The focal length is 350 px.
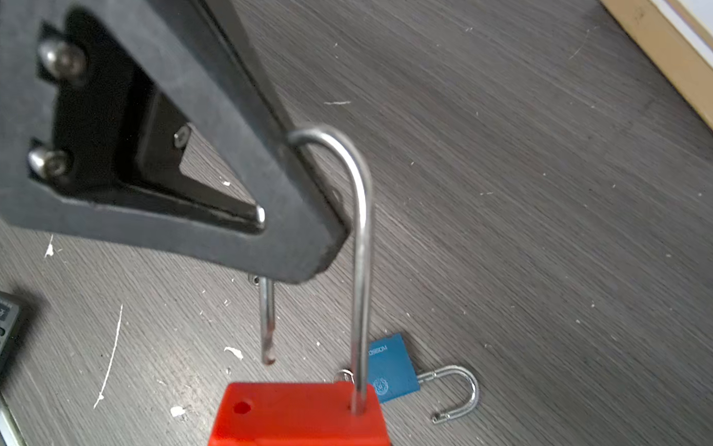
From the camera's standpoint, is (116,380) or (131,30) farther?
(116,380)

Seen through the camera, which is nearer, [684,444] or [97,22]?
[97,22]

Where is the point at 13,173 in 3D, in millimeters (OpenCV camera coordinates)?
(-78, -11, 68)

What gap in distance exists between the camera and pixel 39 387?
23.8 centimetres

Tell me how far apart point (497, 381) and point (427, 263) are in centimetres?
8.6

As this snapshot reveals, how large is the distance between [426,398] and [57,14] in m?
0.252

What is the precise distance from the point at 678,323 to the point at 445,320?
0.140m

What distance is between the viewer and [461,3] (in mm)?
339

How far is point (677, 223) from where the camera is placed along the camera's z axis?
27.3cm

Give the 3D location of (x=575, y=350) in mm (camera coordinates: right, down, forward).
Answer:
(141, 80, 246)

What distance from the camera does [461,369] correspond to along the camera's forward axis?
0.771 ft

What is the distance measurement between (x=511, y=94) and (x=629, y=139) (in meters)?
0.085

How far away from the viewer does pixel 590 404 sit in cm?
23.6

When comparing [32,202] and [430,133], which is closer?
[32,202]

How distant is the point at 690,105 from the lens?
30.0 cm

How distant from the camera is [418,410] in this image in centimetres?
23.4

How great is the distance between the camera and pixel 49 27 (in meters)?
0.060

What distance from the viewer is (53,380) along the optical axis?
0.240m

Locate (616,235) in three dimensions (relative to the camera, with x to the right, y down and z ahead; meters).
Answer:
(0.174, 0.011, 0.270)

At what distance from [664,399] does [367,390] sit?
0.248 m

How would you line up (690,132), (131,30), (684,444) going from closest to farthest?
1. (131,30)
2. (684,444)
3. (690,132)

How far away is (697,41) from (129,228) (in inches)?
14.39

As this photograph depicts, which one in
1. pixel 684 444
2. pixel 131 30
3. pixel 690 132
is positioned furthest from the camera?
pixel 690 132
